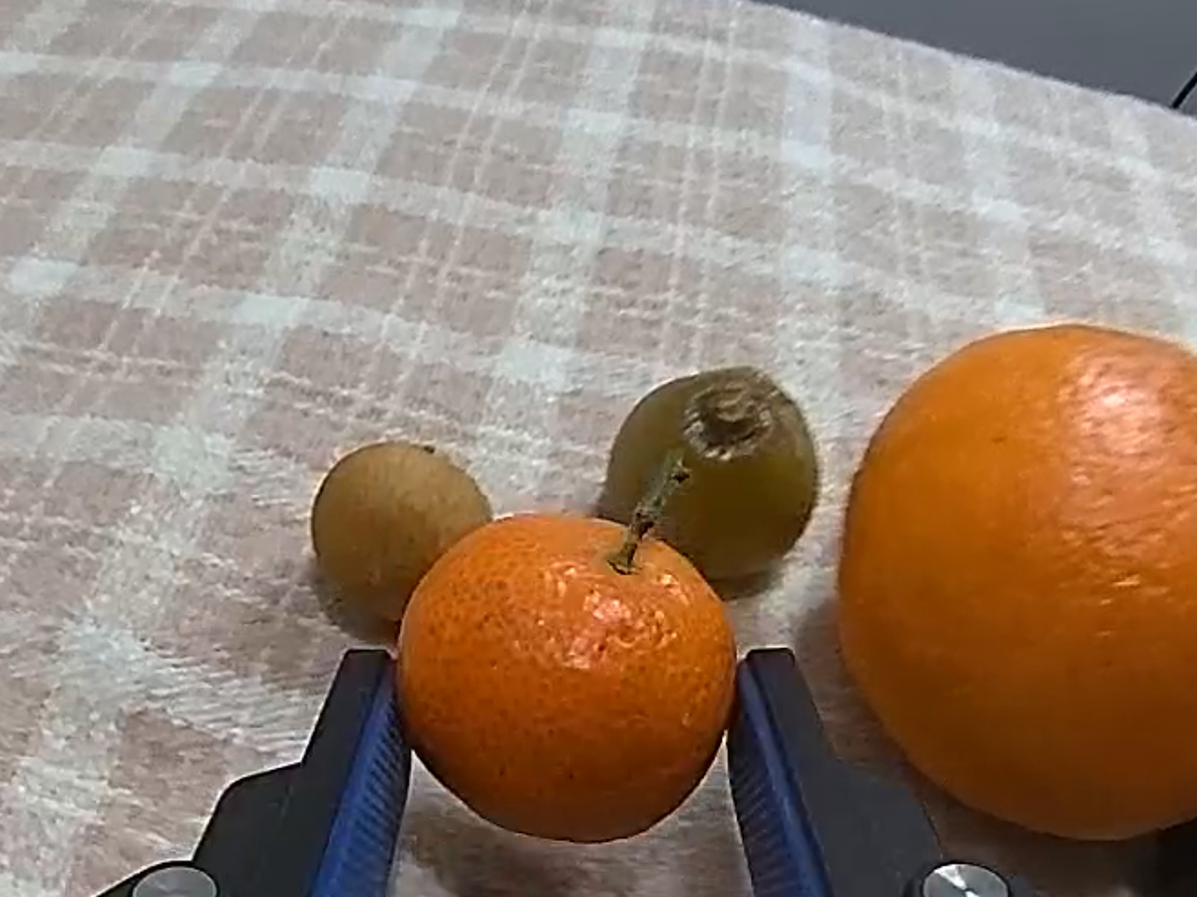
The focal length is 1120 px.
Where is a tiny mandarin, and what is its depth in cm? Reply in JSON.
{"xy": [566, 659], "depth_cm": 10.7}
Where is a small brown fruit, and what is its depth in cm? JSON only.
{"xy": [393, 503], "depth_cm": 14.6}
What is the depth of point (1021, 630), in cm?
11.8
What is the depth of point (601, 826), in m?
0.11
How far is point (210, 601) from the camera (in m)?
0.15
